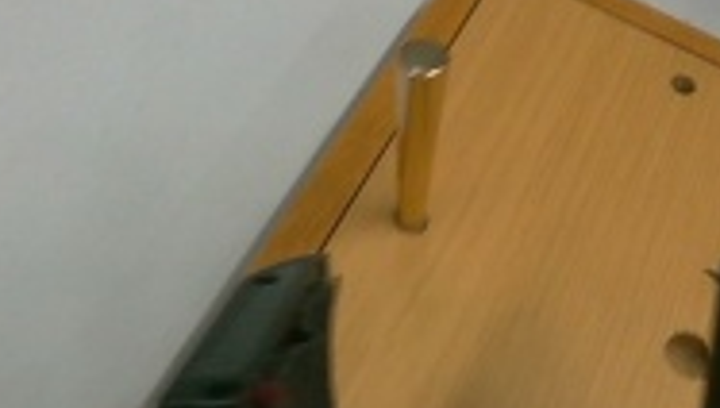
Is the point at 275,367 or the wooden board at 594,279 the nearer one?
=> the point at 275,367
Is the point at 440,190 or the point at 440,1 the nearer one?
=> the point at 440,190
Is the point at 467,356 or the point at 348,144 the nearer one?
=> the point at 467,356
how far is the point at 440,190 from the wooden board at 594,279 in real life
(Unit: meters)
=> approximately 0.034 m
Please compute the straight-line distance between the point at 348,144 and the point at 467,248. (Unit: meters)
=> approximately 0.032 m
